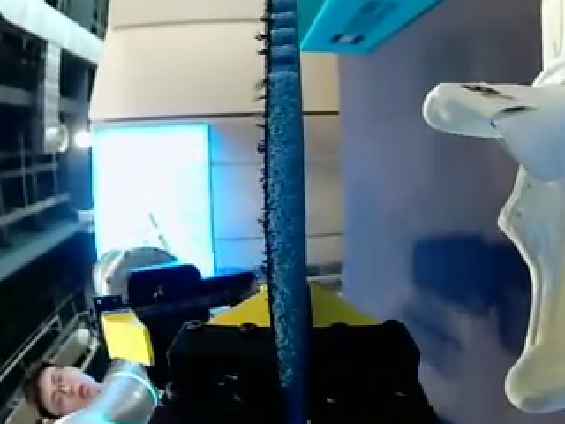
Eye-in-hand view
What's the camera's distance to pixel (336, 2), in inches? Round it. Approximately 16 in.
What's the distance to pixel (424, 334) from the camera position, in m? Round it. About 0.53 m from the camera.
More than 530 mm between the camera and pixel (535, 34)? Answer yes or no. no
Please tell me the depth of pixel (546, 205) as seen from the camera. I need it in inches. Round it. About 7 in.
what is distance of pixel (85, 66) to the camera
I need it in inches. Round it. 213 in, roughly.
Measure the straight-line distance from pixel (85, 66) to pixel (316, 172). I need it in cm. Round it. About 538 cm apart.
